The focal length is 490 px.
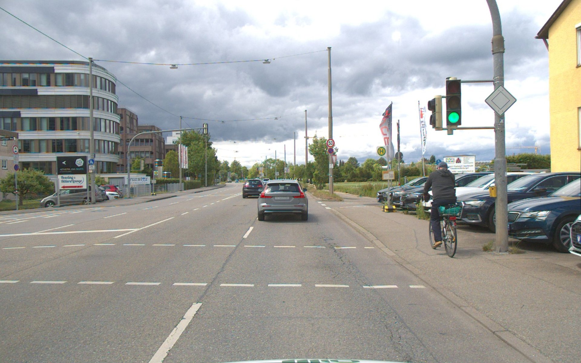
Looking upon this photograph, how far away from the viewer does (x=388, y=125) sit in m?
24.5

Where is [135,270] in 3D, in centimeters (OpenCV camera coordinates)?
(-269, 148, 819)

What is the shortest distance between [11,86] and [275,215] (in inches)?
3121

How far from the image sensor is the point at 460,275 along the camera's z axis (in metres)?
7.69

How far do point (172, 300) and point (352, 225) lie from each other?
10.2 m

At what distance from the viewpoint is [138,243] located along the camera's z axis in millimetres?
11758

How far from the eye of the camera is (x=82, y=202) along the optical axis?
36196mm

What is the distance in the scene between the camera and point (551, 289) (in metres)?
6.30

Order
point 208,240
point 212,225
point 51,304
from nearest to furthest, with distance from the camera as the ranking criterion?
1. point 51,304
2. point 208,240
3. point 212,225

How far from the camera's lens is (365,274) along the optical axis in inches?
320

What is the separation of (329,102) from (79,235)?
24477mm

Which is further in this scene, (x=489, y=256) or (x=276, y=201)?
(x=276, y=201)

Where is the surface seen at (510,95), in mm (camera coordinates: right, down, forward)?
(4057, -1499, 9217)

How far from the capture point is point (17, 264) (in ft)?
29.3

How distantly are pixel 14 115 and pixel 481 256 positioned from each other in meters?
86.7

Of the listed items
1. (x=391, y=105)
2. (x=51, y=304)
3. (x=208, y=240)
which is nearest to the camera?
(x=51, y=304)

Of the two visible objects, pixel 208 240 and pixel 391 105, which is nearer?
pixel 208 240

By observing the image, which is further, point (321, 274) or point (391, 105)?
point (391, 105)

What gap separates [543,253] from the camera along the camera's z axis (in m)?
8.99

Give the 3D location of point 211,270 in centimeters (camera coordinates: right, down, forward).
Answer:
(-144, 150, 841)

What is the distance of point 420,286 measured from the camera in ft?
23.3

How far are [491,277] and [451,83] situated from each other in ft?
11.7

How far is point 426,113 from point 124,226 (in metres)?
30.0
